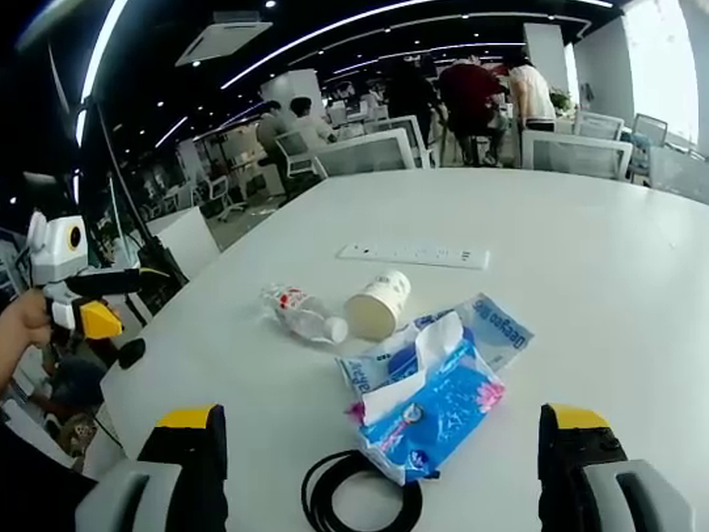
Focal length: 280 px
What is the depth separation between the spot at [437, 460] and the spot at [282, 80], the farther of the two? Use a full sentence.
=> Seen from the camera, the spot at [282, 80] lies further off than the spot at [437, 460] by about 415.4 centimeters.
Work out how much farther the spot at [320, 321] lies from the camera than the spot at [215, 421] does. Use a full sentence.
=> Depth-wise, the spot at [320, 321] exceeds the spot at [215, 421] by 30.1 centimeters.
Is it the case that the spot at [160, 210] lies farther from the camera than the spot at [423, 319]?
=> yes
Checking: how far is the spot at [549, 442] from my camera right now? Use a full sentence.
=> The scene depth at the spot at [549, 442] is 6.4 centimeters.
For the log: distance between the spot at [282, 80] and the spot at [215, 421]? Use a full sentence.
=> Measured point to point, the spot at [282, 80] and the spot at [215, 421] are 576.4 centimeters apart.
